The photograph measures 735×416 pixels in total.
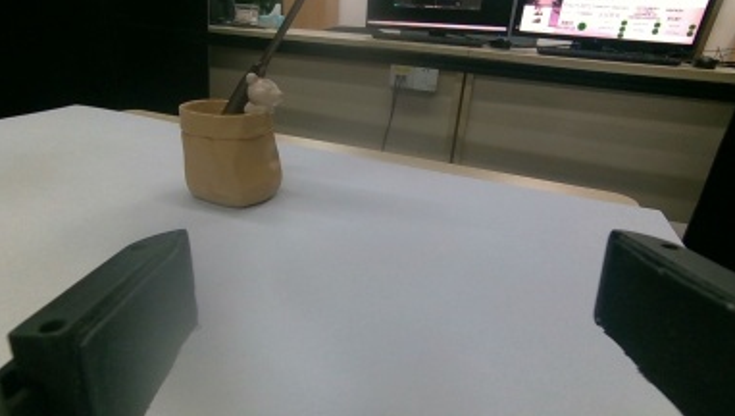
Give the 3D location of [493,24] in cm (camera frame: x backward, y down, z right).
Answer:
(-162.1, -70.4, 48.2)

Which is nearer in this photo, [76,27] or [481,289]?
[481,289]

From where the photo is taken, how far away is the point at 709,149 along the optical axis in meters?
1.28

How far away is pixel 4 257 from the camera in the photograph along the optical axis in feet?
0.88

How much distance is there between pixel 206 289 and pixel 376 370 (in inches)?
4.58

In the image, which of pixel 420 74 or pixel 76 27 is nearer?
pixel 76 27

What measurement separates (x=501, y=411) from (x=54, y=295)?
24.9 cm

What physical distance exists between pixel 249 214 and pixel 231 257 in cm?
6.6

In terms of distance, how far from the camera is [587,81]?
4.252 ft

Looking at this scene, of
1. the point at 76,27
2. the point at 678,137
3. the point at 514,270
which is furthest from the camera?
the point at 678,137

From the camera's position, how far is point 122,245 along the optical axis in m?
0.29

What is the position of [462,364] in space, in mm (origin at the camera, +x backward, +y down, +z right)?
(-209, 79, 48)

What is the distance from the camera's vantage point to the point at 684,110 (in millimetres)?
1267

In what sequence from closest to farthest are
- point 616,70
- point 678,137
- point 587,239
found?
point 587,239 → point 616,70 → point 678,137

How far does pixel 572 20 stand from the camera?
1495 millimetres

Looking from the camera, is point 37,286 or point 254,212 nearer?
point 37,286

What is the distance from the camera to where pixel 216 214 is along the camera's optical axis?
1.118 ft

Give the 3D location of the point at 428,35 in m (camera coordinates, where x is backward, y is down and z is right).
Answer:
(-1.675, -0.683, 0.240)

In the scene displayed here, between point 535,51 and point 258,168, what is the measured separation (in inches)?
54.23

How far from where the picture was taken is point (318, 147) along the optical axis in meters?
0.60

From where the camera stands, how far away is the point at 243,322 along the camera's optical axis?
0.23 metres

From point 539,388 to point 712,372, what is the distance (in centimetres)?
14.6

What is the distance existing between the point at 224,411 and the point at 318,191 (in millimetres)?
244
